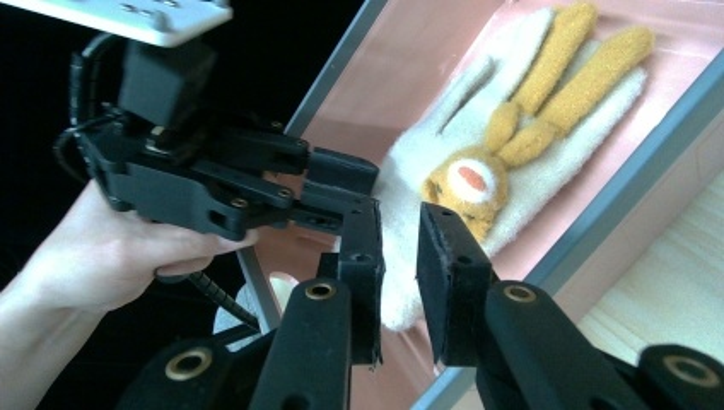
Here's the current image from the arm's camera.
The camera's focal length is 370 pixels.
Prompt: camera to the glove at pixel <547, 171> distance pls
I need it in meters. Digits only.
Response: 0.181

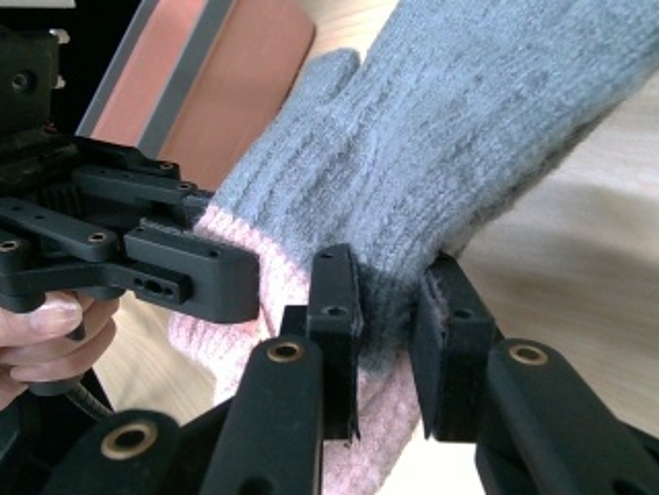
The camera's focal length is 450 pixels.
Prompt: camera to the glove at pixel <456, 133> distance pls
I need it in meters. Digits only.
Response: 0.088

